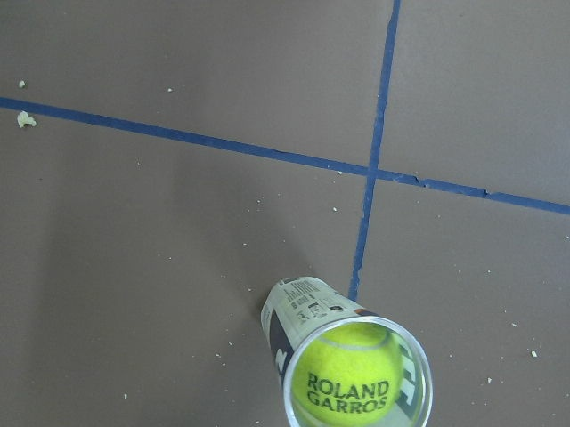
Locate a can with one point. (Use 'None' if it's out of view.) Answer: (297, 313)
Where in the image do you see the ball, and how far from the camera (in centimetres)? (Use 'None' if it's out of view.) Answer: (349, 385), 23 cm
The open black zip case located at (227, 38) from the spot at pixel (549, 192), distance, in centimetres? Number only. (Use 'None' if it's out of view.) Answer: None
